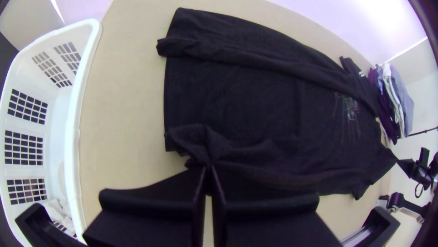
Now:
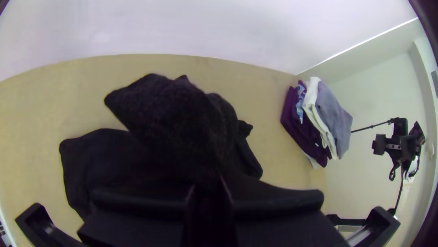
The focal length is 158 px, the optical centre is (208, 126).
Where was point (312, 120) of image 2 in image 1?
[389, 92]
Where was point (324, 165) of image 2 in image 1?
[394, 143]
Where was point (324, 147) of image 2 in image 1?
[396, 122]
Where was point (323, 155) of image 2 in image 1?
[395, 131]
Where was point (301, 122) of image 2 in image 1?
[381, 93]
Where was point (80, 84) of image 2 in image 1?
[244, 5]
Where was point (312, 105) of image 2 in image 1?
[389, 77]
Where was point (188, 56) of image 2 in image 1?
[310, 19]
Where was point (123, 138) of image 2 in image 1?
[292, 43]
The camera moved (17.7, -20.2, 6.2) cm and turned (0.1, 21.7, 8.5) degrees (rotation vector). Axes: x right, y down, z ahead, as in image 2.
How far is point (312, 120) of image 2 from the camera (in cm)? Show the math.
In image 1: (389, 92)
Lens distortion: too large to triangulate
Estimated depth ≈ 43.7 cm
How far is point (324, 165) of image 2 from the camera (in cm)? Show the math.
In image 1: (394, 143)
Lens distortion: too large to triangulate
Estimated depth ≈ 50.6 cm
